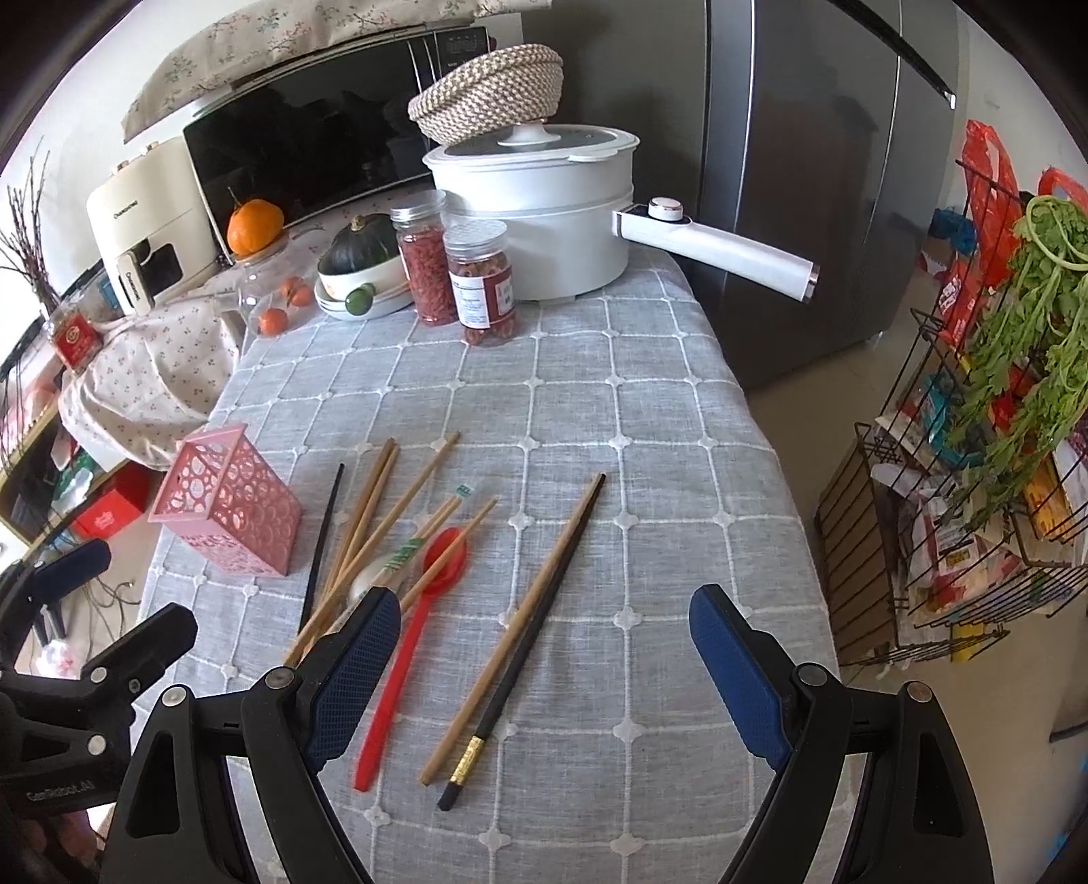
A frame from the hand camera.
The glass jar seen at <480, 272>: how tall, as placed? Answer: 12cm
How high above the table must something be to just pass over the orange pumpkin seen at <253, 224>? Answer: 19cm
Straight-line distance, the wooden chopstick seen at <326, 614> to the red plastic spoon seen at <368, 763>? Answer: 10cm
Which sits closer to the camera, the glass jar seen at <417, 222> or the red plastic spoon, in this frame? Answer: the red plastic spoon
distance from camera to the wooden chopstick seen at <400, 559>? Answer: 26cm
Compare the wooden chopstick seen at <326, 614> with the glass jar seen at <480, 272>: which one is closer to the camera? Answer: the wooden chopstick
